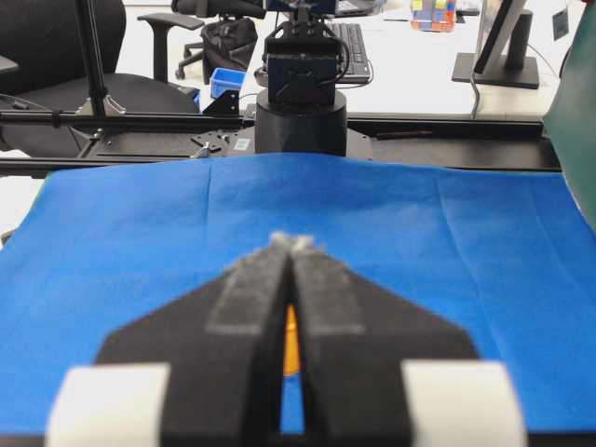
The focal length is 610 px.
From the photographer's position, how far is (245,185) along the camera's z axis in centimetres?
78.4

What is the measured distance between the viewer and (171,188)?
0.791m

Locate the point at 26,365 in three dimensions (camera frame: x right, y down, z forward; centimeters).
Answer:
(-23.1, 11.5, 52.2)

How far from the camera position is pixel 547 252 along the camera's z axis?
0.682 m

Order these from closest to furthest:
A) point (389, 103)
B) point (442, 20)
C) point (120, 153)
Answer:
point (120, 153), point (389, 103), point (442, 20)

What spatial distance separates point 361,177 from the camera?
79.4cm

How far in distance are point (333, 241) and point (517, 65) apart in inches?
30.89

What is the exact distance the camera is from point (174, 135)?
3.159 ft

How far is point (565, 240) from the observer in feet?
2.305

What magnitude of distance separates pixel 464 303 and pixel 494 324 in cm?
3.8

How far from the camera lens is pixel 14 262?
65.0 centimetres

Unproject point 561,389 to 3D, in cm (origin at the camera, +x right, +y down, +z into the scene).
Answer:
(22.5, 13.3, 50.9)

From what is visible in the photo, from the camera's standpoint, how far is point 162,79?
1.910 meters

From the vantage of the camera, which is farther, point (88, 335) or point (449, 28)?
point (449, 28)

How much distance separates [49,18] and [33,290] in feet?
4.353

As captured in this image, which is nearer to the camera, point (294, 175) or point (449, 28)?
point (294, 175)

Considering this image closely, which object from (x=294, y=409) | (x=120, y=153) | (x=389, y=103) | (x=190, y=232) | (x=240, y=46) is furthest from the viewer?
(x=240, y=46)

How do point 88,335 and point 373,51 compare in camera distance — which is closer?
point 88,335

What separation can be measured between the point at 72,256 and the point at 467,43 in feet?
3.749

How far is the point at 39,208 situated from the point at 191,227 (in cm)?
19.7

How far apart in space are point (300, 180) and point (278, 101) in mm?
109

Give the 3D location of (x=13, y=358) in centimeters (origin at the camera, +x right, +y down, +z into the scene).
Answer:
(-24.6, 11.0, 52.9)

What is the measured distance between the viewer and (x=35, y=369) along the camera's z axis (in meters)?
0.519
